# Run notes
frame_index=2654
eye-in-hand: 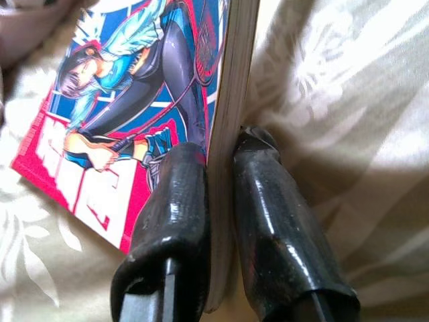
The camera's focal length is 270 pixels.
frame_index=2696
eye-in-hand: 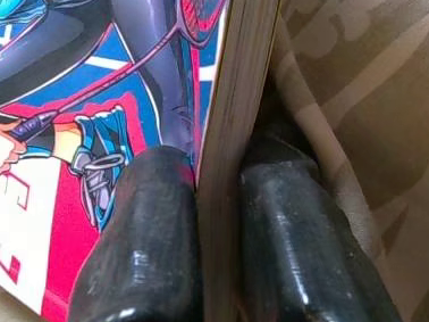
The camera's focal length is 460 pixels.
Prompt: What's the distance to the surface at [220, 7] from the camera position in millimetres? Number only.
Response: 88

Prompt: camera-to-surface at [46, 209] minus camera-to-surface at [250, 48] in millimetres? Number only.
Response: 36

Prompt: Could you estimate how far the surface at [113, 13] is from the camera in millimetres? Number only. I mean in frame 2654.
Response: 190

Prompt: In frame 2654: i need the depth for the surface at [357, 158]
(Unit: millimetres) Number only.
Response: 96

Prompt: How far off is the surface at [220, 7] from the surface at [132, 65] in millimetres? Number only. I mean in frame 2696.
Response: 37

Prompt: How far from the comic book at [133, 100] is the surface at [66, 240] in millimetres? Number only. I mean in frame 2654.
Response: 88

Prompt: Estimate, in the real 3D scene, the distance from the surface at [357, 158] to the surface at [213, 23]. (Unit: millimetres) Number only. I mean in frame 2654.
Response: 74

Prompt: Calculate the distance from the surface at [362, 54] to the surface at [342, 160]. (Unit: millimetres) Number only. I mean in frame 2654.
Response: 46

